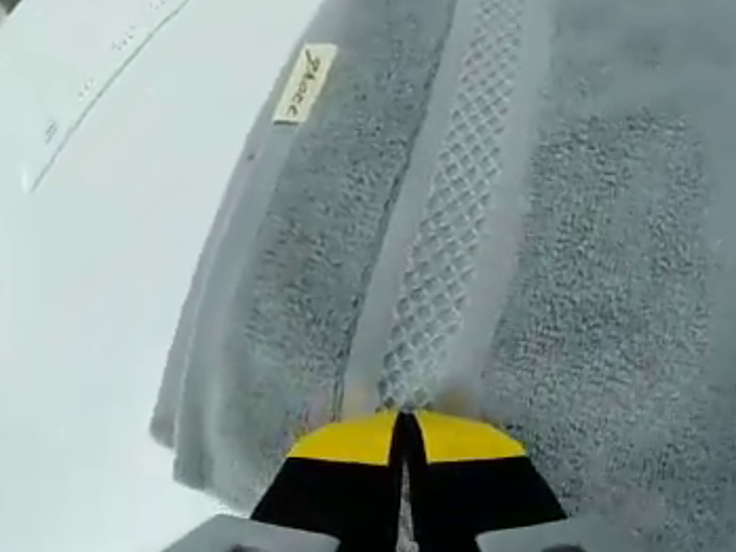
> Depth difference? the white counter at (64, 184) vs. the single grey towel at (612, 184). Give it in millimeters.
108mm
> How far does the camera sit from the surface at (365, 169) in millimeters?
148mm
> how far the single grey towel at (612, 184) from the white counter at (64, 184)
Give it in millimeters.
287mm
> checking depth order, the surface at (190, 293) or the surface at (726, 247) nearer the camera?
the surface at (726, 247)
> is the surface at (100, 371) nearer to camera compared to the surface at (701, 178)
nope
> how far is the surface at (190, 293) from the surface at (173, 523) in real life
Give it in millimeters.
94mm
